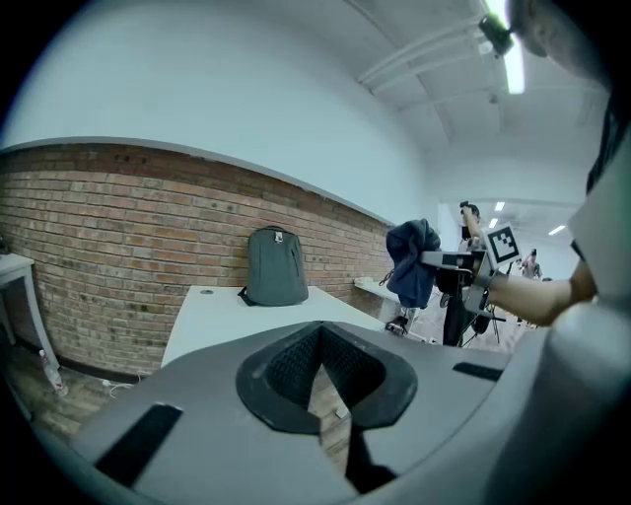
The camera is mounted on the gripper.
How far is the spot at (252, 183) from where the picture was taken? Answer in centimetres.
77.6 cm.
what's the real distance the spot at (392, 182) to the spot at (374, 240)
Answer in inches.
25.2 in.
